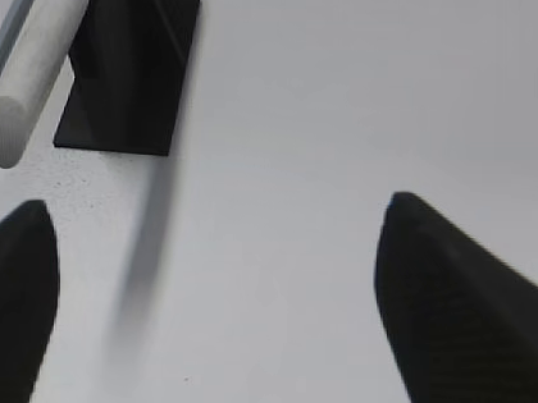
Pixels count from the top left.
Left or right: which way must the jaws travel to line up with the black stand @ (135, 37)?
=> left
Does the handle @ (26, 82) lie left or right of the jaws?
=> left
In the direction the fingers point, how far is the handle @ (26, 82) ahead of the jaws? A rough figure will do.
=> 15 cm
